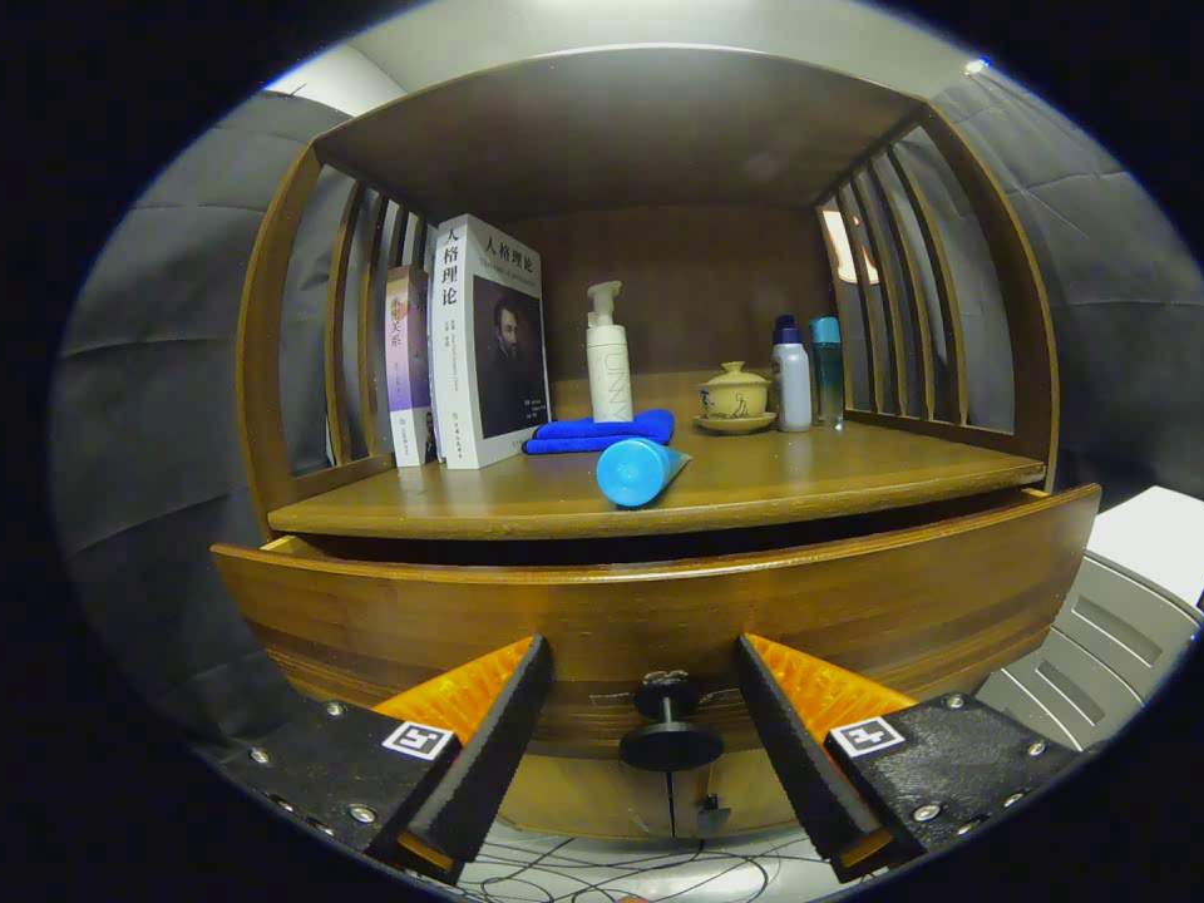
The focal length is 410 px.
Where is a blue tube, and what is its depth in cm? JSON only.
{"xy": [640, 469], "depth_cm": 18.4}
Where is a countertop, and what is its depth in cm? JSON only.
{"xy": [805, 483], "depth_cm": 20.8}
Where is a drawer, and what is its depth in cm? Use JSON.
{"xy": [654, 601], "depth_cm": 13.7}
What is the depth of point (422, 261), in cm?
39.8
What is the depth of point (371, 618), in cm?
14.3
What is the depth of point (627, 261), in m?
0.484
